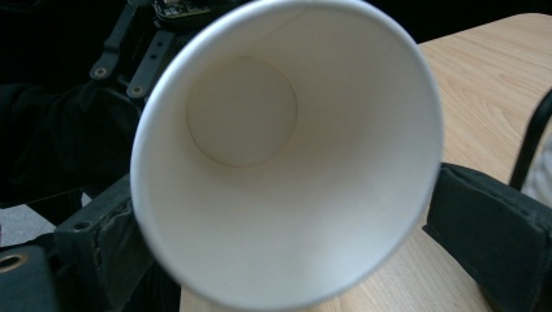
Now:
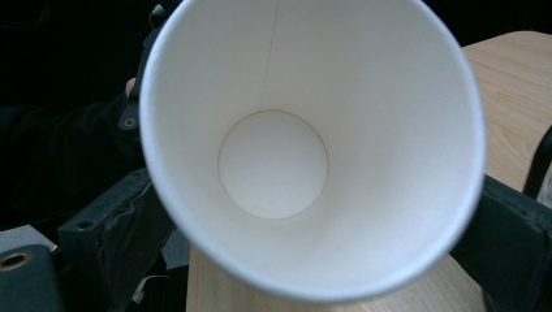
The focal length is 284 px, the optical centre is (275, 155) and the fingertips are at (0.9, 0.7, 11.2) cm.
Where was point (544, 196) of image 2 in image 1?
[537, 167]
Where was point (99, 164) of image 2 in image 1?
[97, 140]
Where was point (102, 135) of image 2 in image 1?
[100, 112]
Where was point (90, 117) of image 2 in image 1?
[87, 93]
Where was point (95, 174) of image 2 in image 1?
[93, 151]
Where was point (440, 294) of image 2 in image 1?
[432, 268]
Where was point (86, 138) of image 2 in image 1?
[84, 113]
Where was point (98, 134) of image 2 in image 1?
[96, 110]
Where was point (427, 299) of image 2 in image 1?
[419, 272]
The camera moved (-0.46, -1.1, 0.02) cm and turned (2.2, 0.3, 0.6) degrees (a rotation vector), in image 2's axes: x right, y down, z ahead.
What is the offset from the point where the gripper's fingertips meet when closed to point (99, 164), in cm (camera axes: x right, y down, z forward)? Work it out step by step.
Same point in image 1: (97, 140)
Lens distortion: small
Without the rotation = (97, 140) rotated by (-2.2, -0.3, -0.6) degrees = (95, 153)
Parallax in y = 153 - 164 = -11 px
Pixels from centre = 153 - 155 = -2 px
Depth = (focal length * move down - pixels from centre * move ahead) / parallax = (284 * (-1.1) - (-2) * 0.02) / (-11) = (-312.4 - (-0.04)) / (-11) = -312.36 / (-11) = 28.4 cm
Right of the camera: about -17.8 cm
Down from the camera: about 0.9 cm
From the fingertips = (right, down, depth) - fingertips = (-17.8, 0.9, 28.4) - (0.9, 0.7, 11.2) = (-18.7, 0.2, 17.2) cm
Between the fingers? no
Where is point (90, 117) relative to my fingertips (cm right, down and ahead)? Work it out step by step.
Same point in image 1: (87, 93)
Lens distortion: small
Without the rotation = (87, 93) rotated by (-2.2, -0.3, -0.6) degrees = (86, 106)
Parallax in y = 106 - 117 = -11 px
Pixels from centre = 106 - 155 = -49 px
Depth = (focal length * move down - pixels from centre * move ahead) / parallax = (284 * (-1.1) - (-49) * 0.02) / (-11) = (-312.4 - (-0.98)) / (-11) = -311.42 / (-11) = 28.3 cm
Right of the camera: about -18.6 cm
Down from the camera: about -3.8 cm
From the fingertips = (right, down, depth) - fingertips = (-18.6, -3.8, 28.3) - (0.9, 0.7, 11.2) = (-19.5, -4.5, 17.1) cm
Between the fingers? no
